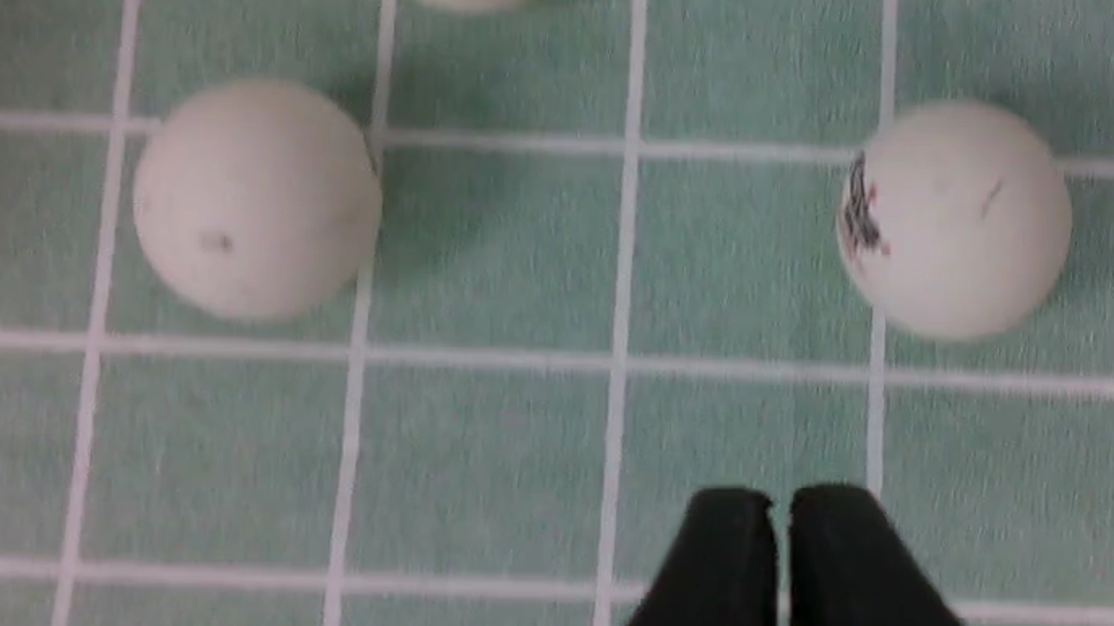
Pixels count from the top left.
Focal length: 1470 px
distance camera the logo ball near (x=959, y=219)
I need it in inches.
9.6 inches
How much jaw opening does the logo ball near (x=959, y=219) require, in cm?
4.0 centimeters
